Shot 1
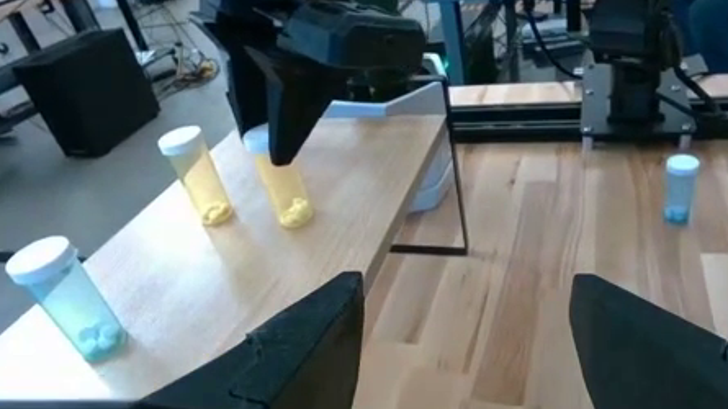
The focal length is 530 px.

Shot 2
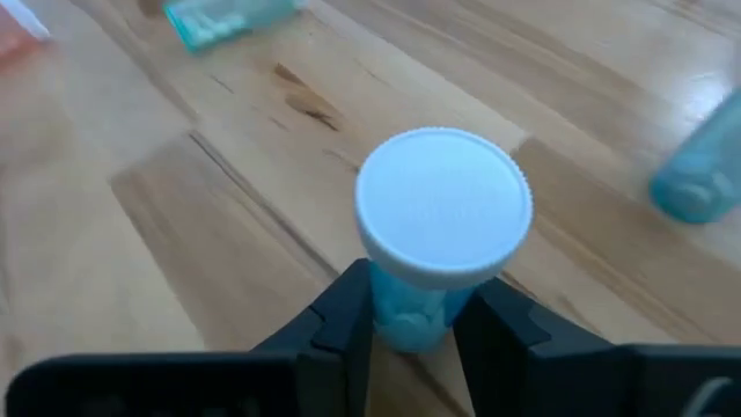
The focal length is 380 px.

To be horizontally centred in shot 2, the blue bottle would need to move left.
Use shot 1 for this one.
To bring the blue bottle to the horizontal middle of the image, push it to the right.
